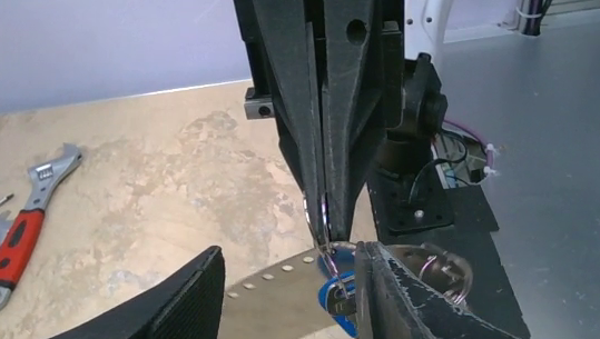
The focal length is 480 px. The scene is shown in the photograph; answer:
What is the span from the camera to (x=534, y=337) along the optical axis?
403 millimetres

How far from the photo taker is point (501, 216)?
1.634 ft

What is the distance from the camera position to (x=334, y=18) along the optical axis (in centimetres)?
18.0

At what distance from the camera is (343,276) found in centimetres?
17.3

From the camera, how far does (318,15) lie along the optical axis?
18.8 cm

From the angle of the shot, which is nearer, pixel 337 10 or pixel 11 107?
pixel 337 10

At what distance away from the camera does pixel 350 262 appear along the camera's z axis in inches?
6.82

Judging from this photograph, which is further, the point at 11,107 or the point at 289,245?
the point at 11,107

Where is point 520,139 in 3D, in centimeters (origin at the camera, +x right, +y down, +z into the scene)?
(27.0, -3.7, 57.5)

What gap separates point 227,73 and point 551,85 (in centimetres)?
49.3

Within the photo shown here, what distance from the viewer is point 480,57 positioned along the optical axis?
0.708 m

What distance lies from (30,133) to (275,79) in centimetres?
67.4

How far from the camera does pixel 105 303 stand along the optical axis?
499 millimetres

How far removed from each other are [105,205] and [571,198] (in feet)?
1.779

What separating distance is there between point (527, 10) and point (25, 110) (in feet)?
2.636

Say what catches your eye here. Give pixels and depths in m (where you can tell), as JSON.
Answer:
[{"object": "blue tag", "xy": [337, 293], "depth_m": 0.175}, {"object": "curved perforated metal strip", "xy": [282, 286]}]

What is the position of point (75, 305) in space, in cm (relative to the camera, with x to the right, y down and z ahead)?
(-23.2, 14.0, 50.3)
